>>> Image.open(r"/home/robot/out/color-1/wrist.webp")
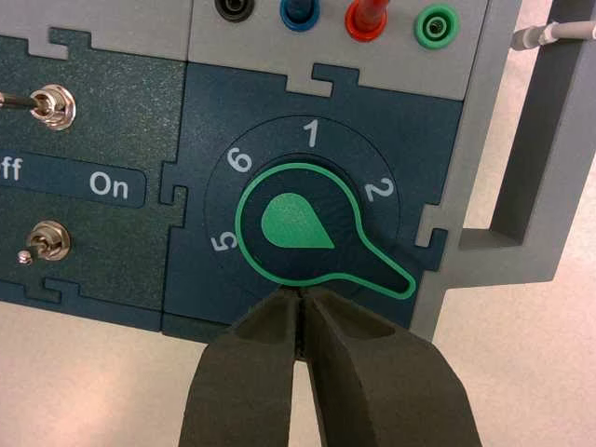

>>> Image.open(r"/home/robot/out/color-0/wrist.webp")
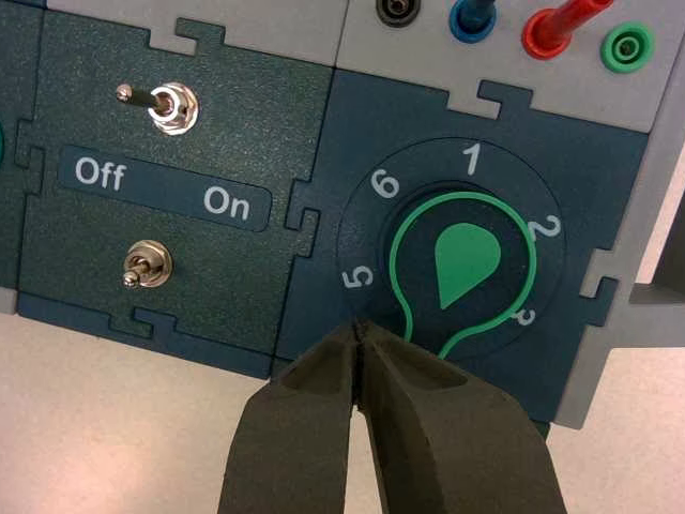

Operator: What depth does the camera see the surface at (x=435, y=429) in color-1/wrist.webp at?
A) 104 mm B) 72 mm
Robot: B) 72 mm
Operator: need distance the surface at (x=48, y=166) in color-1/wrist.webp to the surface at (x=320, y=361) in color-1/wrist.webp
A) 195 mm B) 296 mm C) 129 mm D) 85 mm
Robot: C) 129 mm
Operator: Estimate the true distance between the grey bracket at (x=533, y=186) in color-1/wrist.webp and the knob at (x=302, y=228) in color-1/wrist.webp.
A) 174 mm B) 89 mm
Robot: B) 89 mm
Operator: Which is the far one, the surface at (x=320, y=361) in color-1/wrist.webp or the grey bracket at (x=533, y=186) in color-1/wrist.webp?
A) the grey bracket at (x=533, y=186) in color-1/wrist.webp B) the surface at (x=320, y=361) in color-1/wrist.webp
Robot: A) the grey bracket at (x=533, y=186) in color-1/wrist.webp
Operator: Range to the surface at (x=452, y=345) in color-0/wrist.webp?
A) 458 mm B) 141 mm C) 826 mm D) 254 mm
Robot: B) 141 mm
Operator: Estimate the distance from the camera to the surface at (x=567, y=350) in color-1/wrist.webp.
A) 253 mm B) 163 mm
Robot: A) 253 mm
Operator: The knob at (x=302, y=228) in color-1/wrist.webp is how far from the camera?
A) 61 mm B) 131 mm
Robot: B) 131 mm
